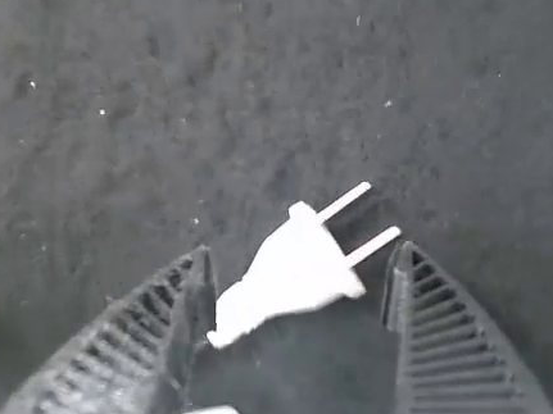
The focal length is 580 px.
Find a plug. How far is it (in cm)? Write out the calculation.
Location: (288, 265)
Edges: (281, 224), (313, 311)
Apparent size = sqrt((313 - 281)^2 + (311 - 224)^2) = 93 px
True size: about 2.3 cm
Depth = focal length * true size / apparent size = 580 * 2.3 / 93 = 14.3 cm
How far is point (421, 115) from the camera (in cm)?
14.1
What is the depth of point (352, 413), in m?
0.134
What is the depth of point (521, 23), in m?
0.138
